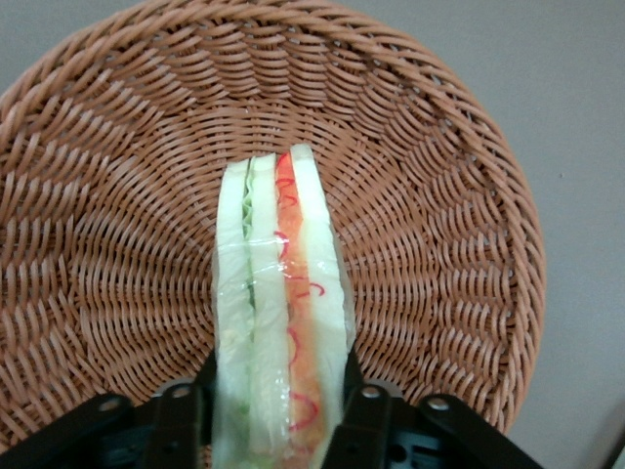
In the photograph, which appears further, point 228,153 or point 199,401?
point 228,153

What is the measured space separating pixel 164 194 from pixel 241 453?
0.146m

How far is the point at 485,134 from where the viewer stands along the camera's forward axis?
0.178 meters

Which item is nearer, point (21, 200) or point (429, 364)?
point (21, 200)

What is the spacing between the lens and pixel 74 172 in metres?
0.202

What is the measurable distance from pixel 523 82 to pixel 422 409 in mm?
219

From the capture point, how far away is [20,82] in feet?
0.554

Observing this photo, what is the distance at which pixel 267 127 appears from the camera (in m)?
0.216

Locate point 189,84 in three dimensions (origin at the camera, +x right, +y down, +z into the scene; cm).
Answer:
(-6.6, -8.2, 19.9)

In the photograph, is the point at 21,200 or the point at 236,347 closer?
the point at 236,347

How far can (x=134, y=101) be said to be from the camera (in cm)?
19.5

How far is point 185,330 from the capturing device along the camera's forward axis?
224 millimetres

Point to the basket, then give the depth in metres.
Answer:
(118, 194), 0.213 metres

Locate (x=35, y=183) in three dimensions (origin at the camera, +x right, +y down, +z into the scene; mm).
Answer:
(-141, -29, 190)

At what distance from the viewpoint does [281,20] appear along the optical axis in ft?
0.559

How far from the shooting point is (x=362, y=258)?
0.222m

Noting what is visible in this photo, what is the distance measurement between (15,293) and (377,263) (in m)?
0.196

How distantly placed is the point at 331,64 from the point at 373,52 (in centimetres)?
2.5
